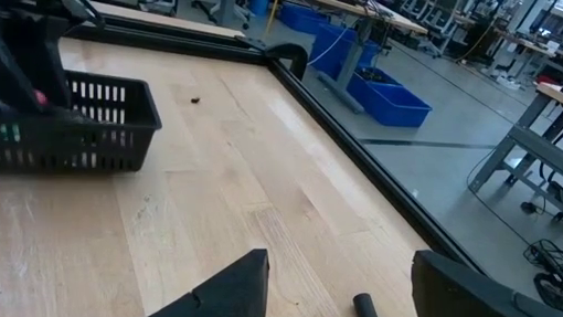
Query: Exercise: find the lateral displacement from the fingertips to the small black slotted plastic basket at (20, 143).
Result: Left by 21.6 cm
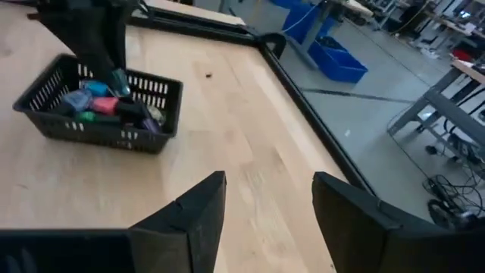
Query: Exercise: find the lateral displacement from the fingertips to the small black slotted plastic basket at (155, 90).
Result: Left by 13.6 cm
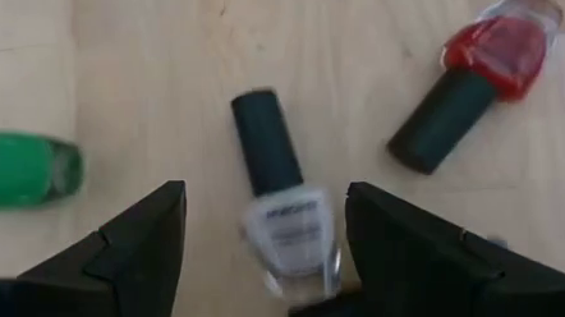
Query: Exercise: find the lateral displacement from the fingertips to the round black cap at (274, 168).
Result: Right by 0.4 cm
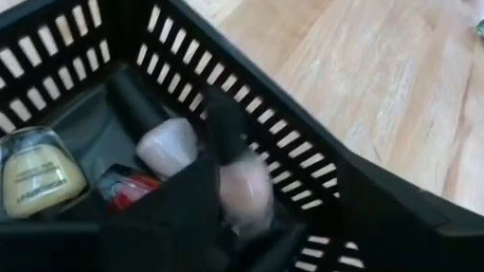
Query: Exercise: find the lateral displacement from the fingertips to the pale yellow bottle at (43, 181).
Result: Left by 8.2 cm
